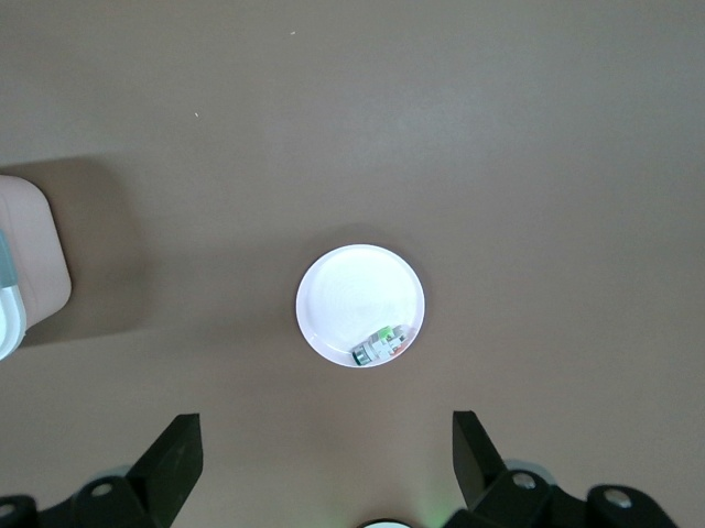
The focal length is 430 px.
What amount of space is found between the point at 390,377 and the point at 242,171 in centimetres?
37.5

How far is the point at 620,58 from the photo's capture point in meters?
0.564

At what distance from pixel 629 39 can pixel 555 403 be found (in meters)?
0.530

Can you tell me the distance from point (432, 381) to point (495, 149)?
0.354 metres

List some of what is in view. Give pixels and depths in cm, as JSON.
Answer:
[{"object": "white plate", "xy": [353, 293], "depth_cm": 62.2}]

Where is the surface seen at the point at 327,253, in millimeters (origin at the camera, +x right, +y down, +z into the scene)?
(-39, -17, 615)

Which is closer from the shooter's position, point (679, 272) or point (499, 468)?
point (499, 468)

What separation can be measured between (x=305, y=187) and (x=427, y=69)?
0.227 metres

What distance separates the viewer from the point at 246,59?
56.1cm

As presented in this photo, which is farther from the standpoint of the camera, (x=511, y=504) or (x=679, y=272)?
(x=679, y=272)

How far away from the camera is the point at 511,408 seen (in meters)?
0.666

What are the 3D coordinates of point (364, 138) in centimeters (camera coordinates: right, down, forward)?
(1.3, -17.5, 58.2)

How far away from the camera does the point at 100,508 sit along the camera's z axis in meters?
0.096

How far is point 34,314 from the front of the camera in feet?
1.730

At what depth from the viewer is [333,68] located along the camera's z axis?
56.4 centimetres

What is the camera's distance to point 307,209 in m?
0.602

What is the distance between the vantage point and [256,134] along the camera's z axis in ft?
1.905

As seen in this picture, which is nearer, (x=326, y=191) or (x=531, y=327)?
(x=326, y=191)
